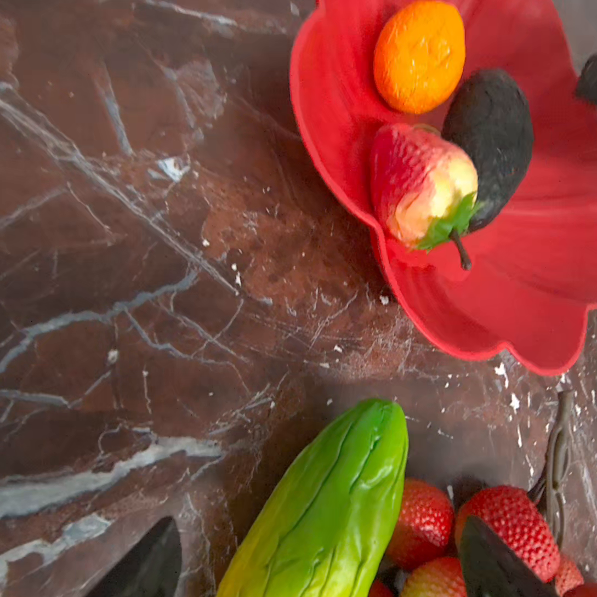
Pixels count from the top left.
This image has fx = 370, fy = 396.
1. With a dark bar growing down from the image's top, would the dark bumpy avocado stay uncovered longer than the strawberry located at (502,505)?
no
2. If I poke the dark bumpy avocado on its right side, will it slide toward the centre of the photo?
yes
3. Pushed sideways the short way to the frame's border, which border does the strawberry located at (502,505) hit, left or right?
right
